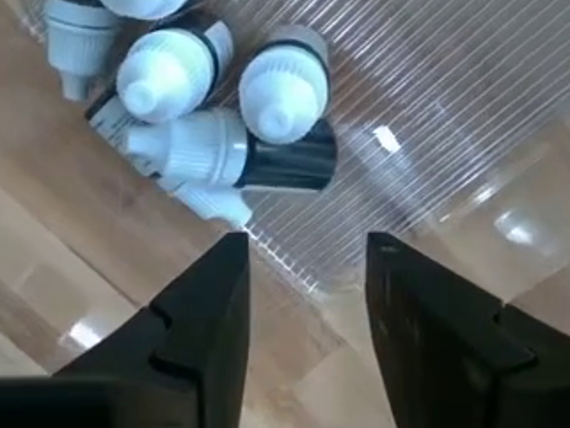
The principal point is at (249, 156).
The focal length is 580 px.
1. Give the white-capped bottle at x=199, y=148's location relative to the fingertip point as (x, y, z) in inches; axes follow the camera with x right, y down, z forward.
(-0.9, -0.8, 0.8)
